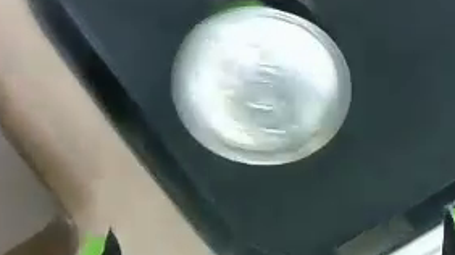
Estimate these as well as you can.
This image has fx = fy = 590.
The can seen at (262,75) is at a depth of 7.2 inches.
The real width of the can seen at (262,75) is roughly 2.1 inches.
